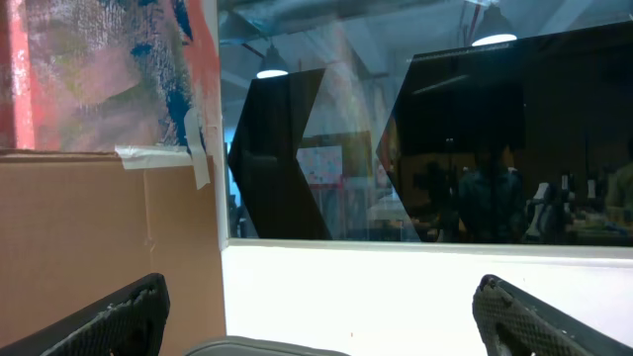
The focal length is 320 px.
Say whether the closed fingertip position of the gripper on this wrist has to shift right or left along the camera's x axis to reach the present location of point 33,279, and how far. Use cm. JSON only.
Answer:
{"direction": "left", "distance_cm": 40.6}

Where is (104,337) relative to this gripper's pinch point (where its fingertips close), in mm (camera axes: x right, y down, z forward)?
(-48, 2, -23)

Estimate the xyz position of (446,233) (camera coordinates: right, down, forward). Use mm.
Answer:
(283, 123, 710)

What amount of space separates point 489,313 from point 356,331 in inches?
29.06

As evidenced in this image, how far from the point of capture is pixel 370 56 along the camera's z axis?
0.743 meters

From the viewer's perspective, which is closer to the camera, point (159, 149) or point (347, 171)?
point (159, 149)

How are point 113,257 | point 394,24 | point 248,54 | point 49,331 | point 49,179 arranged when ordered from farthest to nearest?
point 248,54 → point 394,24 → point 113,257 → point 49,179 → point 49,331

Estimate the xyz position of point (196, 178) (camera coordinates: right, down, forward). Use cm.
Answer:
(-29.6, 0.0, 77.8)

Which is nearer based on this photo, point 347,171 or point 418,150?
point 418,150

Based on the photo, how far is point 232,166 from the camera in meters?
0.884

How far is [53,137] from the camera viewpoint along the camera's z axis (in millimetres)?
493

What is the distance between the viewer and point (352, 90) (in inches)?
29.98

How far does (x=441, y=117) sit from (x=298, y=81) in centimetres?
35.4

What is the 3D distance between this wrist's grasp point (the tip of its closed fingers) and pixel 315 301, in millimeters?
739

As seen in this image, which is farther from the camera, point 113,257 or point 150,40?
point 150,40

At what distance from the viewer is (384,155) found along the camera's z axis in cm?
74.5

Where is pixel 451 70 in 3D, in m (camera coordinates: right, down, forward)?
(0.285, -0.231, 0.686)

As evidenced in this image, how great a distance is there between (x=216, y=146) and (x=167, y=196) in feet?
0.696

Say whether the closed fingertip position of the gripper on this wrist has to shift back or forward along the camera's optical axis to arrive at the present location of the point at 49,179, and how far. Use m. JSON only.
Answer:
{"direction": "forward", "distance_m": 0.383}

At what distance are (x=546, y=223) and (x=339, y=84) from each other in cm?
53.5

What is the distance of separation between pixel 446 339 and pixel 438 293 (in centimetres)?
10.1

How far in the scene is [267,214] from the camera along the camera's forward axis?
0.859 m

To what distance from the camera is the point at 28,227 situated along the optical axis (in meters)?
0.450

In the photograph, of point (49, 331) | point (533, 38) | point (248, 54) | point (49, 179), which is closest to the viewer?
point (49, 331)

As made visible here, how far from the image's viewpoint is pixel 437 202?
0.712 m

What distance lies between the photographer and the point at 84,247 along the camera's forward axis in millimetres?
521
